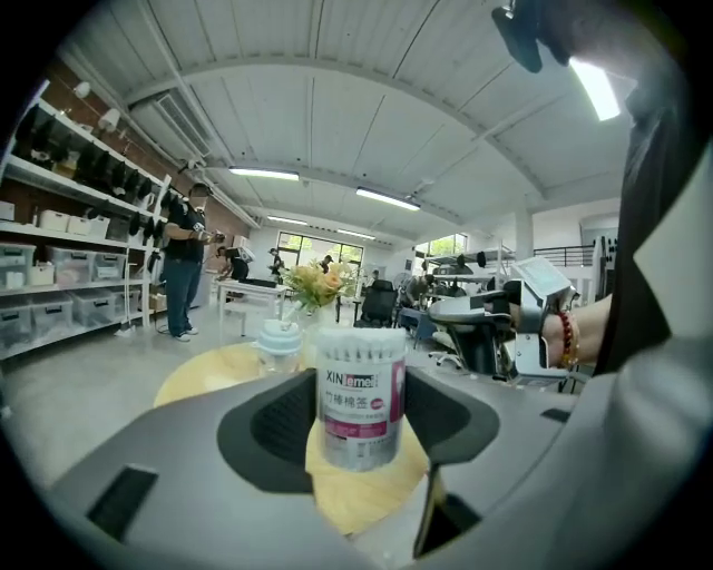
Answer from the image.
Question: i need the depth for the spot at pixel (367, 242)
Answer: ~5.14 meters

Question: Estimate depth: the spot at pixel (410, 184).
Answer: ~2.63 meters

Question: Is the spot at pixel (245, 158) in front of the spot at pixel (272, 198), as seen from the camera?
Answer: Yep

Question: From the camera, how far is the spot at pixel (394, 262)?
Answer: ~5.35 meters

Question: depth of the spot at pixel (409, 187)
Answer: ~2.73 meters

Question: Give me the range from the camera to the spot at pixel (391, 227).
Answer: ~4.82 meters

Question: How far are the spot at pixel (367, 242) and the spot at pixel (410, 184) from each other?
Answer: ~2.62 meters

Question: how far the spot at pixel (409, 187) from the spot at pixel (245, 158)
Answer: ~3.02 meters

